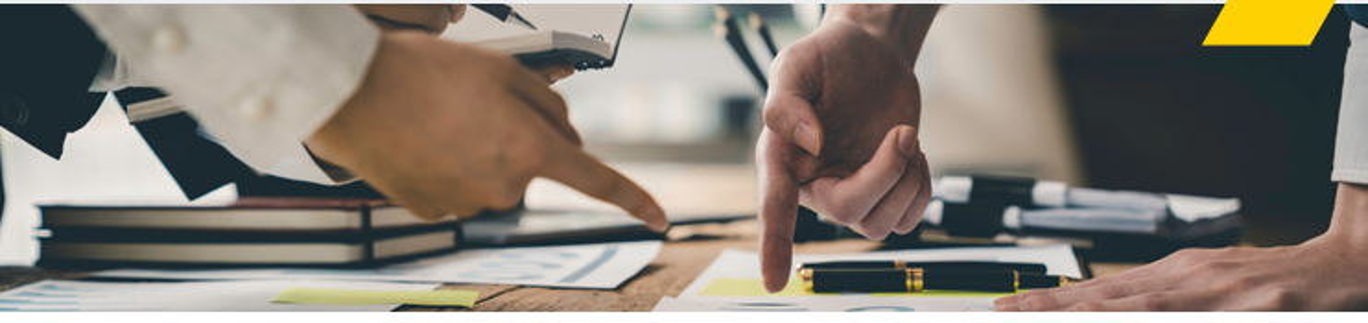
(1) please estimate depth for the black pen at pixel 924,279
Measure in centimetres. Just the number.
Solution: 40.7
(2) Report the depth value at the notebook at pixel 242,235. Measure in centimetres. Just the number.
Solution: 49.3
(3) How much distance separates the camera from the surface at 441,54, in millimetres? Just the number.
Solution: 260
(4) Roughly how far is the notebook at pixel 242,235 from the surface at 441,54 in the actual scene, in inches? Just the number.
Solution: 11.8
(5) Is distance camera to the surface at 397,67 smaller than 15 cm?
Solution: nope
